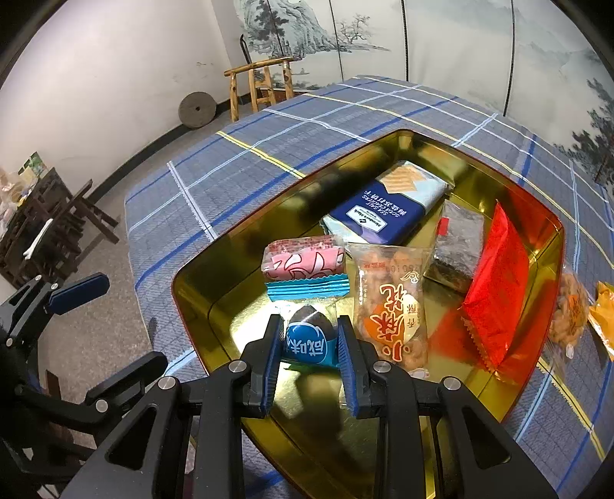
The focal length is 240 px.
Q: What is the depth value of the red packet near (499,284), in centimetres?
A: 10.5 cm
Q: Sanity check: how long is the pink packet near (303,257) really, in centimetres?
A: 4.9 cm
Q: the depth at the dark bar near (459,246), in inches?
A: 5.2 in
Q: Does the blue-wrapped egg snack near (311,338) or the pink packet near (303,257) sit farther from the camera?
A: the pink packet
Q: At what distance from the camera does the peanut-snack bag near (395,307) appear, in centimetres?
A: 11.9 cm
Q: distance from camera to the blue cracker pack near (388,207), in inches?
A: 6.7 in
